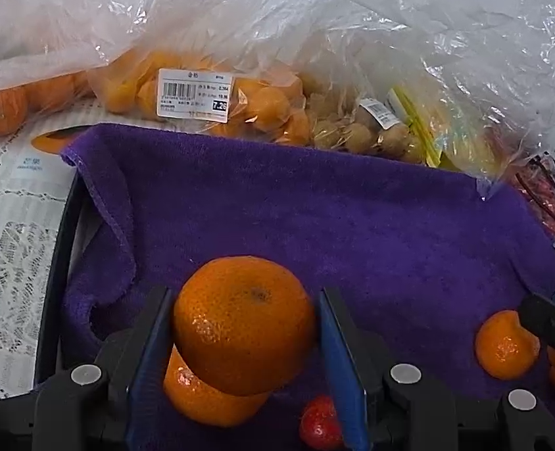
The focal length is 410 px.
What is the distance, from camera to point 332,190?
272mm

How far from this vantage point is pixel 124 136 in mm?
212

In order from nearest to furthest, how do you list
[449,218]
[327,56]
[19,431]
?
[19,431], [327,56], [449,218]

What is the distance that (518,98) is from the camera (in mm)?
209

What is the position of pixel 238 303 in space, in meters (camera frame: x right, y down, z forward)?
(-0.010, 0.020, 0.104)

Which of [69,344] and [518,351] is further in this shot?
[518,351]

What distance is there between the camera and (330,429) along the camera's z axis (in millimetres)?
141

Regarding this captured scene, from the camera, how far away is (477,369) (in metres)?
0.206

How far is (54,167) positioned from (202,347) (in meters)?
0.181

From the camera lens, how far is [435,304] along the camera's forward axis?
9.27 inches

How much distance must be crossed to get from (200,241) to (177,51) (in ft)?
0.448

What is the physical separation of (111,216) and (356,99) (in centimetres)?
22.9

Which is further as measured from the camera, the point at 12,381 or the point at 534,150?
the point at 534,150

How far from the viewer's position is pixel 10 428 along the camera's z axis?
6.1 centimetres

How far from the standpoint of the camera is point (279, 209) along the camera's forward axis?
0.256m

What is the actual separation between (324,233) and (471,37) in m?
0.158

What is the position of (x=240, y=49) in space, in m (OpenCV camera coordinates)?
(-0.024, -0.118, 0.254)

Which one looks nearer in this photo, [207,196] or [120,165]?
[120,165]

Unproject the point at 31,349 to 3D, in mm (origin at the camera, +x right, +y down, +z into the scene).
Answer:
(-105, 56, 146)

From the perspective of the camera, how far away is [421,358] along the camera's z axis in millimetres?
203

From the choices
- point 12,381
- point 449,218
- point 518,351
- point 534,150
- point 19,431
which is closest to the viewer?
point 19,431

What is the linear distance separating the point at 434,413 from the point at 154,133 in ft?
0.669

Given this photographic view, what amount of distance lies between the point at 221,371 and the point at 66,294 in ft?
0.263
